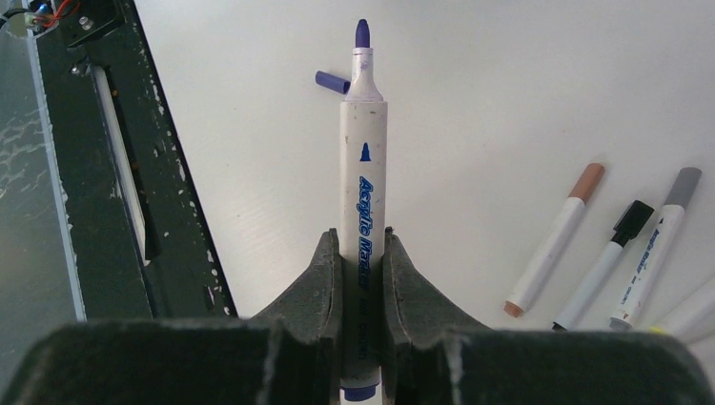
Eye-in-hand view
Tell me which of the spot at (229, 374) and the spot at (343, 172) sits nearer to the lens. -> The spot at (229, 374)
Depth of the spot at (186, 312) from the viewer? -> Approx. 330 mm
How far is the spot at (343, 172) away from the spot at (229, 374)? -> Approx. 80 mm
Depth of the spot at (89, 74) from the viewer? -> Approx. 436 mm
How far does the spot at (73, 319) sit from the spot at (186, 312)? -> Approx. 107 mm
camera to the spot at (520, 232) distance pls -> Approx. 290 mm
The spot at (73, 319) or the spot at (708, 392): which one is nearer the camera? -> The spot at (708, 392)
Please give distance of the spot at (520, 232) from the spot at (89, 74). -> Approx. 453 mm
